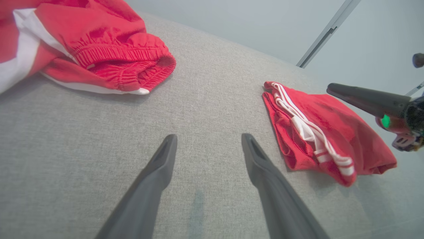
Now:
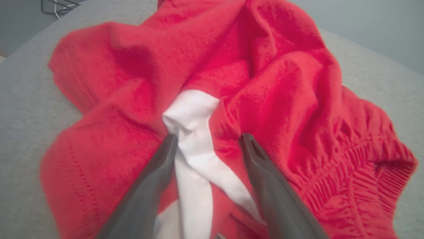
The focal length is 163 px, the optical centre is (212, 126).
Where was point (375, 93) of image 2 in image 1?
[195, 52]
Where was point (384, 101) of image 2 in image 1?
[199, 55]
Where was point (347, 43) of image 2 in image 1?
[192, 34]
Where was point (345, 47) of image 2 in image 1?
[187, 35]
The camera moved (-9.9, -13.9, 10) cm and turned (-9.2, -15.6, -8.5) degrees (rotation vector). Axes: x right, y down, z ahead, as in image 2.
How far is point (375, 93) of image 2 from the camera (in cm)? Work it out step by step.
Same point in image 1: (195, 52)
Lens distortion: too large to triangulate
Depth by eye ≈ 15.9 cm
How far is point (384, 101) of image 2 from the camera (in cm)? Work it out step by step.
Same point in image 1: (199, 55)
Lens distortion: too large to triangulate
Depth by eye ≈ 15.4 cm
